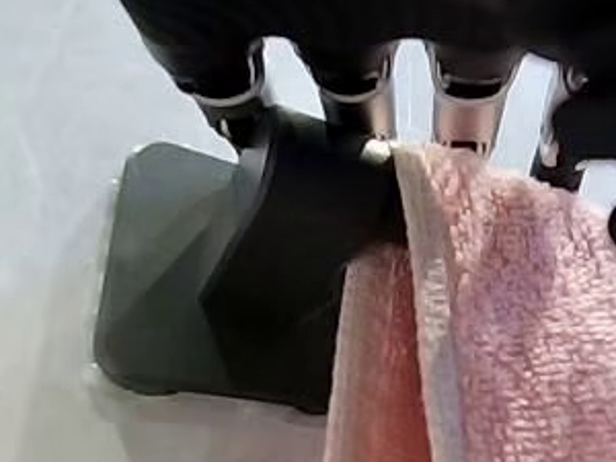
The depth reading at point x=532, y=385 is 13.1 cm.
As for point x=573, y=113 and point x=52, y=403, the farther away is point x=52, y=403.
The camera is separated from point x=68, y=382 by 17.4 cm.
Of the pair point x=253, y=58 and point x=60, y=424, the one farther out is point x=60, y=424.
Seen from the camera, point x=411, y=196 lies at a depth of 14.5 cm.
